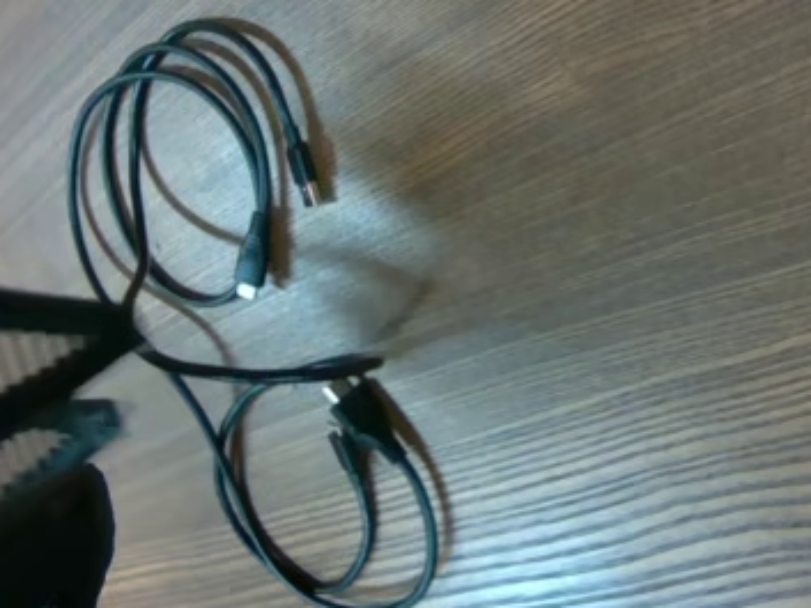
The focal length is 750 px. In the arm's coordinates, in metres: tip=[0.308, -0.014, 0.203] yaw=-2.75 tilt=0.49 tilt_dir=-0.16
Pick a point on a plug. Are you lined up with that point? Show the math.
Plug: at (361, 416)
Where the gripper would land: (714, 235)
Offset right in the image ~ -0.159 m
Offset up in the image ~ -0.101 m
Image right, in the arm's axes = (cos(yaw), sin(yaw)) = (cos(-2.75), sin(-2.75)) = (-0.924, -0.382)
Image up, in the arm's axes = (-sin(yaw), cos(yaw)) = (0.382, -0.924)
Move = offset right * image right + offset up * image up = -0.159 * (-0.924, -0.382) + (-0.101) * (0.382, -0.924) = (0.108, 0.154) m
Target = tip + move = (0.308, -0.014) + (0.108, 0.154) = (0.416, 0.140) m
Distance to move = sqrt(0.108**2 + 0.154**2) = 0.188 m
Lined up (within 0.02 m)? 0.188 >= 0.02, so no
